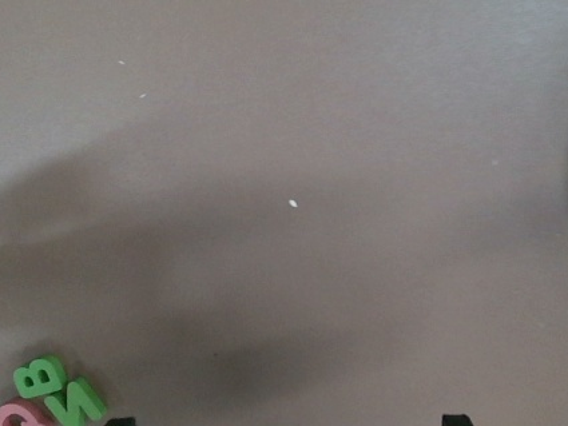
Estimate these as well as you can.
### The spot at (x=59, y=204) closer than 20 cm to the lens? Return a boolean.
False

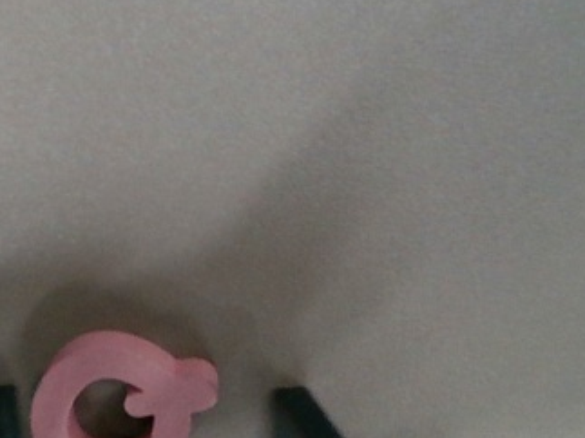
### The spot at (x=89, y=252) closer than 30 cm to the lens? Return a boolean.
True

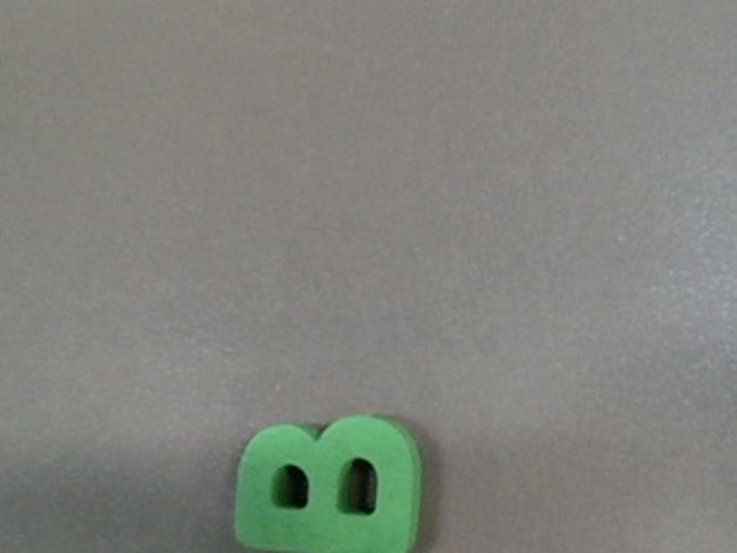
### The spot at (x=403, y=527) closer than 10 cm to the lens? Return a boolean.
False

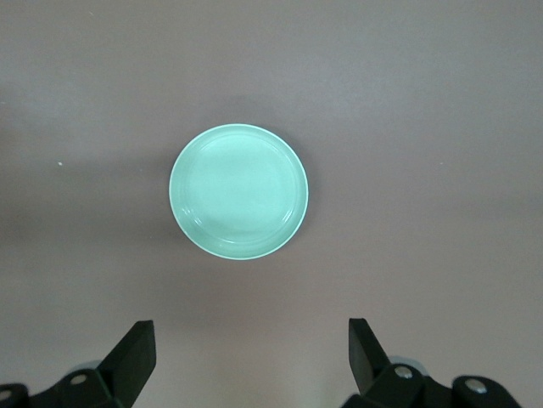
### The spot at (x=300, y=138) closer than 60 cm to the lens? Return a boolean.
True

